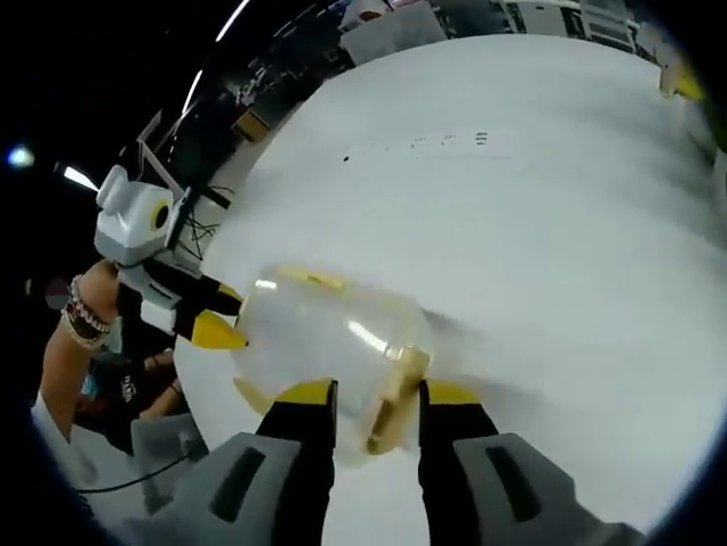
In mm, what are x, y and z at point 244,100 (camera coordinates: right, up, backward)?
(-2805, 3876, -3675)

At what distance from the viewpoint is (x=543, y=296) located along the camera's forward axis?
0.149 meters

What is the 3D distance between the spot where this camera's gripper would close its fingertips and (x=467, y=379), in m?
0.071

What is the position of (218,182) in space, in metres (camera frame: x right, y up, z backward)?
(-3.203, 1.962, -3.997)

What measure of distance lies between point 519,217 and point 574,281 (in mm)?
75

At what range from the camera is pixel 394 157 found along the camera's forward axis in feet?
0.976

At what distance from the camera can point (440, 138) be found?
26.9cm

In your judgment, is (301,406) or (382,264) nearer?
(301,406)

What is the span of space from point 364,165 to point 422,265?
0.646ft

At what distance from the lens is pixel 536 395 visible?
0.126 meters

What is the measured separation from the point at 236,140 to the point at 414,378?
5.916m

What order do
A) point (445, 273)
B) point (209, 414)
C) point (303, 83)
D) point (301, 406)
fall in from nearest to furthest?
point (301, 406), point (445, 273), point (209, 414), point (303, 83)

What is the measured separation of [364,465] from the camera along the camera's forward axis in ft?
0.547

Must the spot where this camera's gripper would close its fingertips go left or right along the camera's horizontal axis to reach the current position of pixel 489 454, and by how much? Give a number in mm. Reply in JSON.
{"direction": "right", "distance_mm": 22}

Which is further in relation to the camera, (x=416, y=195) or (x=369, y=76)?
(x=369, y=76)

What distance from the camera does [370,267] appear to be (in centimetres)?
24.6

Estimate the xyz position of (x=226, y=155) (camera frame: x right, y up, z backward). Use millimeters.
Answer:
(-3267, 2724, -4171)

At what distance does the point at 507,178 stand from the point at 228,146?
19.207 ft

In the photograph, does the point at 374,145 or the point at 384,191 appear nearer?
the point at 384,191

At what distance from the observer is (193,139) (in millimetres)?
3504

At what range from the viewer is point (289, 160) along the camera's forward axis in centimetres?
50.3

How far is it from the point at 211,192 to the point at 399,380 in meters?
0.950

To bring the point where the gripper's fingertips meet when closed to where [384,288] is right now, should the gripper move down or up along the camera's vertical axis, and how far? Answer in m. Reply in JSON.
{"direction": "up", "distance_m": 0.044}

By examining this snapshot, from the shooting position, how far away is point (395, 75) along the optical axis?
44.6cm

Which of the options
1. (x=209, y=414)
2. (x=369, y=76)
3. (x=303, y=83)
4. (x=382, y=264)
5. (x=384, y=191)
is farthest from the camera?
(x=303, y=83)

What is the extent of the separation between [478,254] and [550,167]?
0.130 meters

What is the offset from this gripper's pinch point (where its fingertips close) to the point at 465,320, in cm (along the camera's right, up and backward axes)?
(6.2, 2.1, -5.0)
